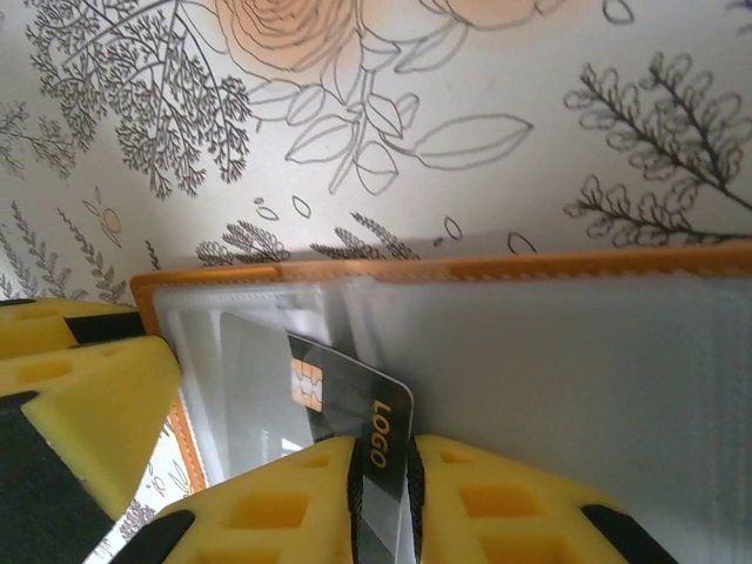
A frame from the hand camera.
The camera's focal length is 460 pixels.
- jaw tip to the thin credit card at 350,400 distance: 1.4 cm.
